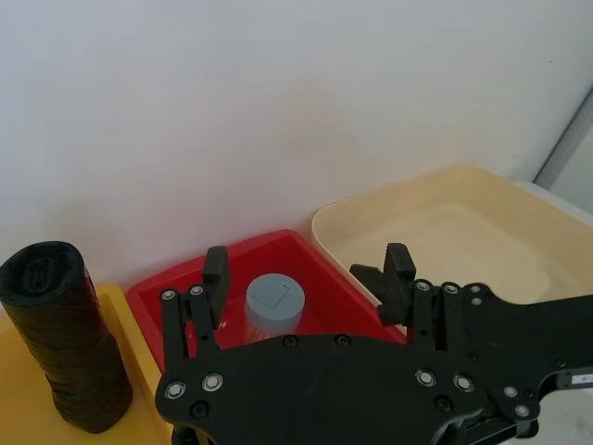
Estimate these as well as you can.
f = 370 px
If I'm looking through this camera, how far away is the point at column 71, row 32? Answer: Depth: 20.0 cm.
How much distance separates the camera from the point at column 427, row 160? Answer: That's 54.2 cm.
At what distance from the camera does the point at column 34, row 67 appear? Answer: Around 19.8 cm.
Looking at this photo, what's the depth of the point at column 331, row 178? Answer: That's 42.5 cm.
